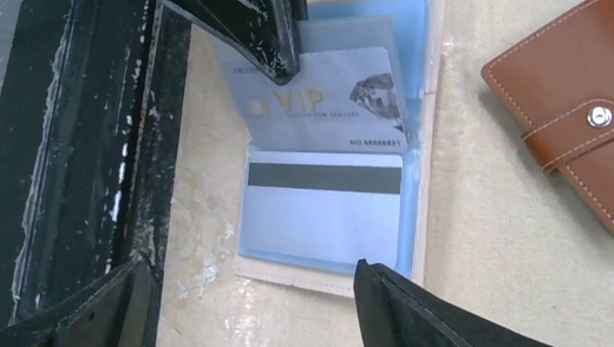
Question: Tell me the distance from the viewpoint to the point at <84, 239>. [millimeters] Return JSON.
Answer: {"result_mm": 309}

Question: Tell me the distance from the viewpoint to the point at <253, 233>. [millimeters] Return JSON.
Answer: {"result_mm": 284}

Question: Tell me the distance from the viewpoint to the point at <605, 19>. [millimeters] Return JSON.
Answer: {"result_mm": 255}

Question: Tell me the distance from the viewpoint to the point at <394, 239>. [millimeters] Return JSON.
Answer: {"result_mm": 254}

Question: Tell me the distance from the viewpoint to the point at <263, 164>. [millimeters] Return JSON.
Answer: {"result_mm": 282}

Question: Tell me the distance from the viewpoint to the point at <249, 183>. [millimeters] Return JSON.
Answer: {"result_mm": 285}

